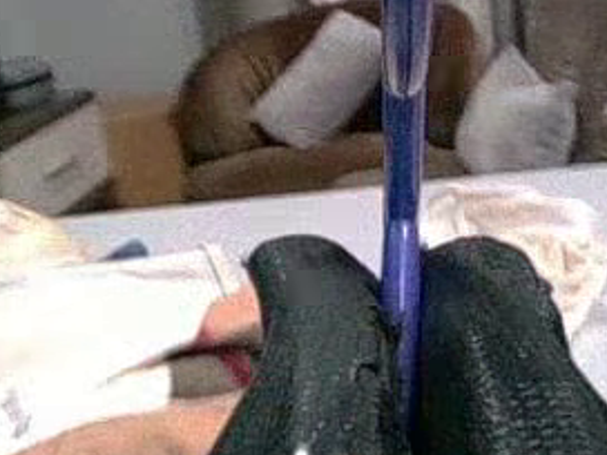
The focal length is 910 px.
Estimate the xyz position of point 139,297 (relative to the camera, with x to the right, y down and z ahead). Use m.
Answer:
(-0.098, 0.042, 0.547)

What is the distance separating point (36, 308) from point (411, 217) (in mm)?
468

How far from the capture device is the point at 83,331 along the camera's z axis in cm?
49.2

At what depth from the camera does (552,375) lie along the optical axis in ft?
0.23

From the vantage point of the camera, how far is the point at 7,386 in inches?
15.34

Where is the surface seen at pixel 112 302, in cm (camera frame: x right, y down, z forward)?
(-11.2, 4.4, 53.7)

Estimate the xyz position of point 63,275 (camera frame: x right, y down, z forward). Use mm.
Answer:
(-151, 30, 577)

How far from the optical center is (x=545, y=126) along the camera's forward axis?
135.4 cm

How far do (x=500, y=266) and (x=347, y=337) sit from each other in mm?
20

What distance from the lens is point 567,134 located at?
1.35m

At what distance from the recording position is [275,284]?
0.09 meters

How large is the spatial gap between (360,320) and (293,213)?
702mm

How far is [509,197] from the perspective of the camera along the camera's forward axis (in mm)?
588

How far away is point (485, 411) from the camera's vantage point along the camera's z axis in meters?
0.07

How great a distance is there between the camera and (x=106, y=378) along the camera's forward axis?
37.9cm

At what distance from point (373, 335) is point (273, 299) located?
0.01 m
